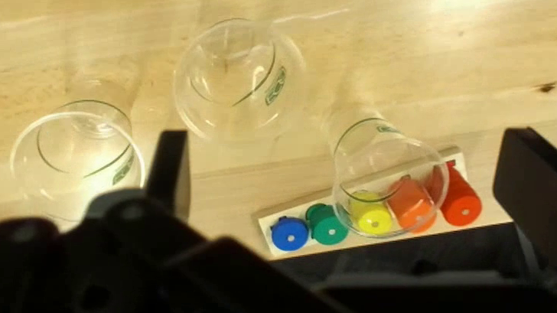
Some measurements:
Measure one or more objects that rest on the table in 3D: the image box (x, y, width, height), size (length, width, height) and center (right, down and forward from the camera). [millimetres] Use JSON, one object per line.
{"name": "clear plastic cup", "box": [331, 116, 117, 121], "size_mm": [108, 101, 51], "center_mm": [101, 29, 550]}

